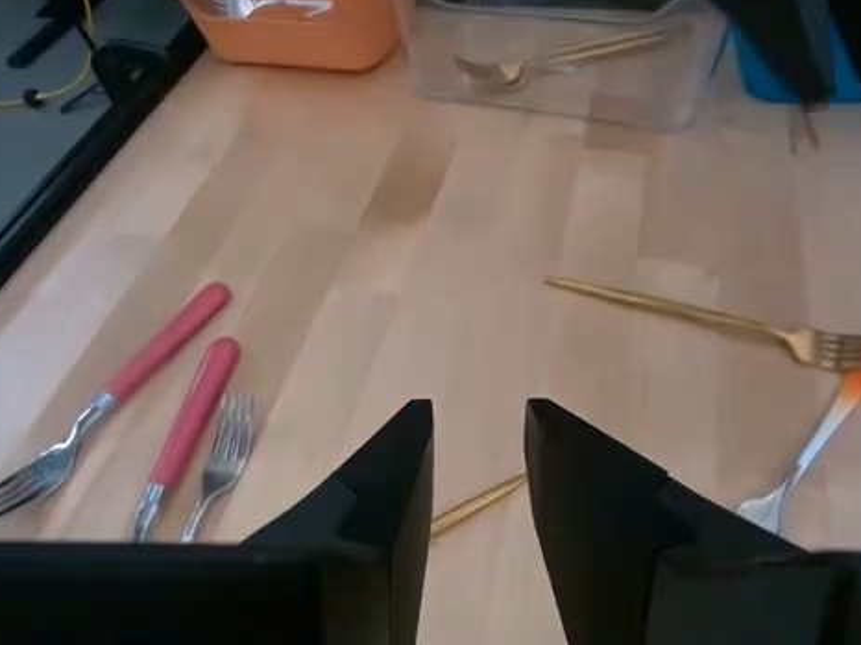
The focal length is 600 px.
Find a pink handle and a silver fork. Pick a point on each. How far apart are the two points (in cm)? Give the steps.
Pink handle: at (213, 296), depth ≈ 38.8 cm
Silver fork: at (237, 411), depth ≈ 34.1 cm
Offset in the image plane ≈ 7.3 cm
Depth offset = 38.8 - 34.1 = 4.7 cm
Straight-line distance = √(offset in the image plane² + depth offset²) = √(7.3² + 4.7²) = 8.7 cm
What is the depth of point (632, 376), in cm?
32.4
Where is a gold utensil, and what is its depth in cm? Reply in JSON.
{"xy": [836, 352], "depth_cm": 31.5}
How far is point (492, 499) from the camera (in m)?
0.294
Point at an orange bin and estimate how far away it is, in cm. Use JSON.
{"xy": [344, 41], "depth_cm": 50.6}
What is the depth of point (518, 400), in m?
0.324
